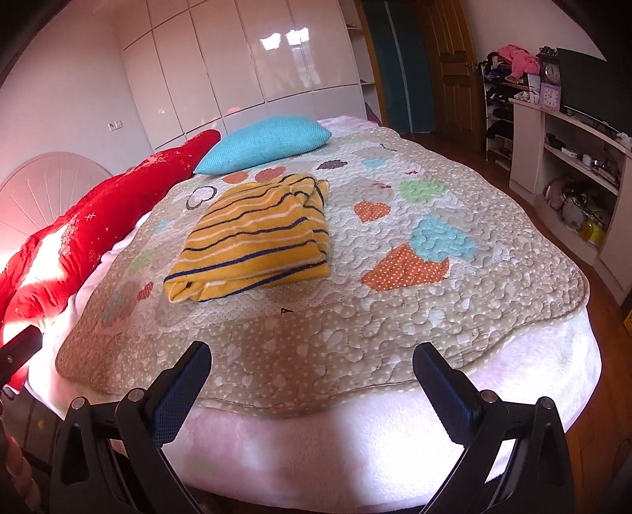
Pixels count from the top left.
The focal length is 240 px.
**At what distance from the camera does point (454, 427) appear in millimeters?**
~61mm

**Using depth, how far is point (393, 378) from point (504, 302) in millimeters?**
~136mm

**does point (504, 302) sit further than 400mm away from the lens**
no

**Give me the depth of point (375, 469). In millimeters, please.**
~128mm

